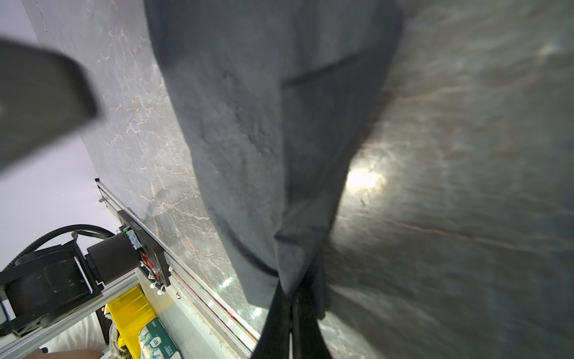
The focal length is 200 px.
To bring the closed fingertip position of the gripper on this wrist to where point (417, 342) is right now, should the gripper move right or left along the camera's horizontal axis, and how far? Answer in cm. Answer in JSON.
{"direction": "right", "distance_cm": 4.4}

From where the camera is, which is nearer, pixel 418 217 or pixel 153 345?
pixel 418 217

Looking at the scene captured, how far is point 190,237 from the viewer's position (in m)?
0.187

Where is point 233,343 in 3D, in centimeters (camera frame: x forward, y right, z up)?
(21.0, -6.0, -16.7)

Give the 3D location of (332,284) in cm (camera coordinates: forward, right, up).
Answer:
(8.6, 1.8, -4.4)

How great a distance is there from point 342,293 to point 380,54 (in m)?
0.082

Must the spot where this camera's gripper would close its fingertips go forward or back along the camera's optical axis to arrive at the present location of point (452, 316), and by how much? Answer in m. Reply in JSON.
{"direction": "back", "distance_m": 0.036}

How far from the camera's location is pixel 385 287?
7.0 centimetres

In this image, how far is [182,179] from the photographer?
0.153m

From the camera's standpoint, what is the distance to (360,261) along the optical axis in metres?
0.073

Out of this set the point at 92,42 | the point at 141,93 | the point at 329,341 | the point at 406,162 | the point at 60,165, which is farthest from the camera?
the point at 60,165

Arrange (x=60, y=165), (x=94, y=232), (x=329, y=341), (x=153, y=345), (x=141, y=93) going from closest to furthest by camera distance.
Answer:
(x=329, y=341) < (x=141, y=93) < (x=94, y=232) < (x=60, y=165) < (x=153, y=345)

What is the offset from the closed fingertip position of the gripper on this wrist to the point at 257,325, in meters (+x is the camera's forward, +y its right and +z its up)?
(0.055, -0.023, -0.055)

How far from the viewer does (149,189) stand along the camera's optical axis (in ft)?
0.734

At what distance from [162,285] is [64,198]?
373 millimetres

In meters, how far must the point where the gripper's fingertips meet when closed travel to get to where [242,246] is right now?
0.033

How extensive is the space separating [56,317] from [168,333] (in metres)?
0.408

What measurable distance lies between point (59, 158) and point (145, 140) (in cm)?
51.2

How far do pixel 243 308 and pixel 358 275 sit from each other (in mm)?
122

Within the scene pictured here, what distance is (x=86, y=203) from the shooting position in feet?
1.771

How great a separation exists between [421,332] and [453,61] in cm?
7.6

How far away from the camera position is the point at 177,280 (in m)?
0.281

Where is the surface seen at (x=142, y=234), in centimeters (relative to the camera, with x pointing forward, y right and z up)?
(31.5, -23.2, -9.0)

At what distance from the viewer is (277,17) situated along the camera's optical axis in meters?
0.050

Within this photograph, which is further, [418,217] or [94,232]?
[94,232]

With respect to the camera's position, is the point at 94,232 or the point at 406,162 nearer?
the point at 406,162

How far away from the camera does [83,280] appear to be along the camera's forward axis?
266 millimetres
